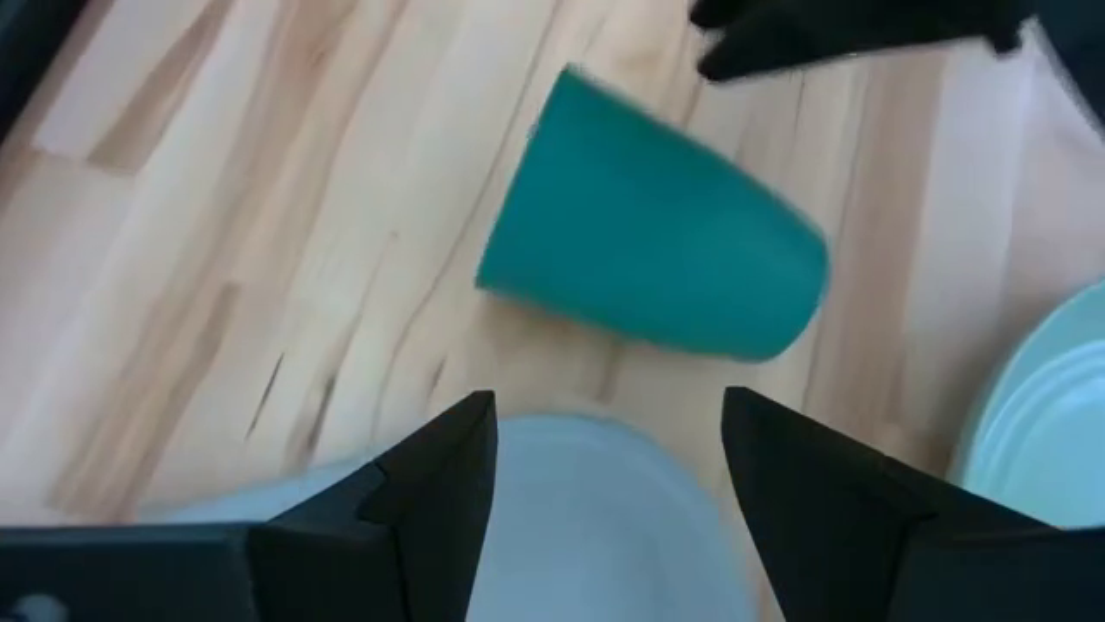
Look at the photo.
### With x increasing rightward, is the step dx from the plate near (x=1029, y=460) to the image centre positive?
No.

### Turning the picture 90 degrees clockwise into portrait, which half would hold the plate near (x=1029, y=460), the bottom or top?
Bottom.

